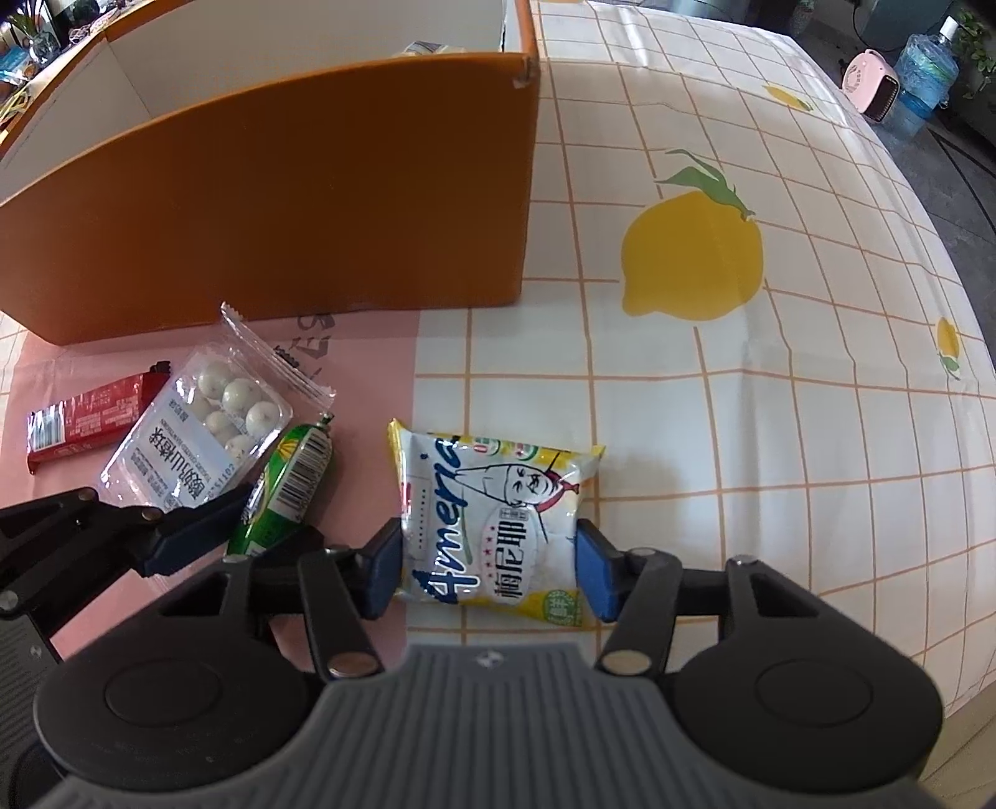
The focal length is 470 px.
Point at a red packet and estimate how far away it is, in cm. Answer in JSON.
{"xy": [98, 417], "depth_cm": 16.2}
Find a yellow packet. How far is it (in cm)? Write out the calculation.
Pixel: (489, 509)
Endpoints: (475, 604), (496, 439)
Size in pixels = √((496 − 475)² + (604 − 439)²) = 166 px
True size ≈ 5.0 cm
Distance from the camera = focal length × true size / size in pixels = 470 × 5.0 / 166 = 14.2 cm
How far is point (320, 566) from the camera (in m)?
0.086
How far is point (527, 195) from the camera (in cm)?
12.8
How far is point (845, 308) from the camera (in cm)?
19.5
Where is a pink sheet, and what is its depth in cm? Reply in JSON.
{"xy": [368, 363], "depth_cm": 18.2}
